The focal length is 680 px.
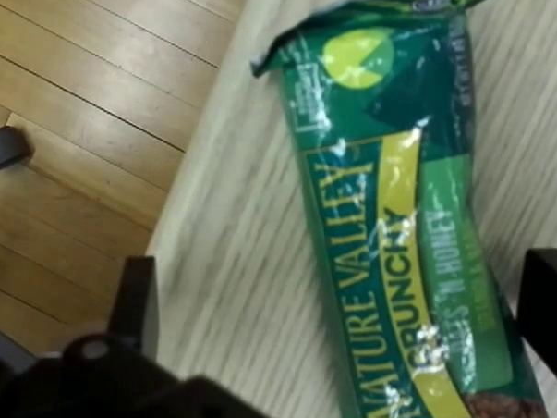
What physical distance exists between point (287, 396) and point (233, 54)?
9.5 cm

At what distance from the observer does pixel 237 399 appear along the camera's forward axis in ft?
0.313

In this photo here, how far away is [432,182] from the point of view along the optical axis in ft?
0.500

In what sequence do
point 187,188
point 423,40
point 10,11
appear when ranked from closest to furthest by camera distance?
point 423,40, point 187,188, point 10,11

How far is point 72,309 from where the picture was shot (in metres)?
0.876

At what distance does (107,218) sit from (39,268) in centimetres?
11.6

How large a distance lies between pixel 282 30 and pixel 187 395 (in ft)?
0.356

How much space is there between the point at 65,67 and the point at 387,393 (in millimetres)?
750

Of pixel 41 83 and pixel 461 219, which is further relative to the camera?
pixel 41 83

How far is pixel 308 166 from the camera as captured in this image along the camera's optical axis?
0.157m

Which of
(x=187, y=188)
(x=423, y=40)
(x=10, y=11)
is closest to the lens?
(x=423, y=40)

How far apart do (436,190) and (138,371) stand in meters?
0.079

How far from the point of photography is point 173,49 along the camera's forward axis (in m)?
0.818

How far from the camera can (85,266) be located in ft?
2.842

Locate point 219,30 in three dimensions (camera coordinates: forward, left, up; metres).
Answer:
(0.817, 0.073, 0.216)

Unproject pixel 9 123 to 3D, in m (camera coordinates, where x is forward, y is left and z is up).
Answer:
(0.825, 0.339, 0.108)

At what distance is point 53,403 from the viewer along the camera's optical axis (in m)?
0.109

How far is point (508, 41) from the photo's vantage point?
177 mm

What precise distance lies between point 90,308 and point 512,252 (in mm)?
767

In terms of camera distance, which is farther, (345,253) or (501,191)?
(501,191)

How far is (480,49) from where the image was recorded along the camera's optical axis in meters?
0.177

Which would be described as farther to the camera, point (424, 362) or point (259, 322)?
point (259, 322)

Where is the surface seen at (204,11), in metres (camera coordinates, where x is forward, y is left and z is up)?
(0.813, 0.090, 0.238)
